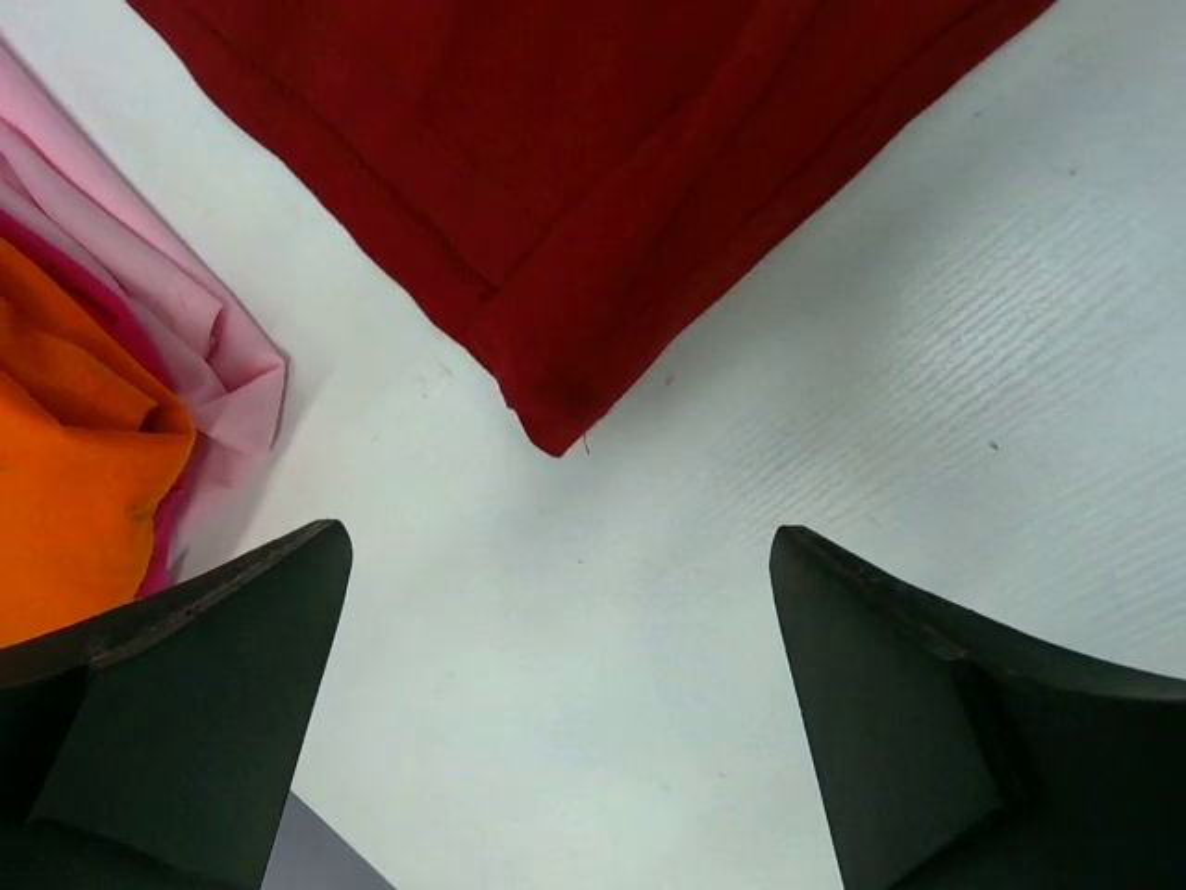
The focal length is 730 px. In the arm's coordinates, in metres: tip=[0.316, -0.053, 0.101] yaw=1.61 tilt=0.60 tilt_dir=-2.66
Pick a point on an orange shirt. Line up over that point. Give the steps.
Orange shirt: pixel (97, 436)
Going straight down, the gripper lands at: (647, 421)
Offset right in the image ~ -0.138 m
Offset up in the image ~ 0.005 m (measured in the arm's xy plane; from this camera angle, the point appears below the landing spot)
Image right, in the arm's axes = (cos(yaw), sin(yaw)) = (cos(1.61), sin(1.61)) = (-0.039, 0.999)
Image up, in the arm's axes = (-sin(yaw), cos(yaw)) = (-0.999, -0.039)
Move = offset right * image right + offset up * image up = -0.138 * (-0.039, 0.999) + 0.005 * (-0.999, -0.039) = (0.000, -0.138) m
Goal = tip + move = (0.316, -0.053) + (0.000, -0.138) = (0.316, -0.191) m
Distance to move = sqrt(0.000**2 + (-0.138)**2) = 0.138 m
Lined up before moving (within 0.02 m)? 0.138 >= 0.02, so no
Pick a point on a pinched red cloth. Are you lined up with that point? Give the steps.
Pinched red cloth: pixel (566, 171)
Going straight down, the gripper lands at: (647, 421)
Offset right in the image ~ -0.023 m
Offset up in the image ~ 0.074 m
Image right, in the arm's axes = (cos(yaw), sin(yaw)) = (cos(1.61), sin(1.61)) = (-0.039, 0.999)
Image up, in the arm's axes = (-sin(yaw), cos(yaw)) = (-0.999, -0.039)
Move = offset right * image right + offset up * image up = -0.023 * (-0.039, 0.999) + 0.074 * (-0.999, -0.039) = (-0.073, -0.026) m
Goal = tip + move = (0.316, -0.053) + (-0.073, -0.026) = (0.243, -0.079) m
Distance to move = sqrt((-0.073)**2 + (-0.026)**2) = 0.077 m
Lined up (within 0.02 m)? 0.077 >= 0.02, so no
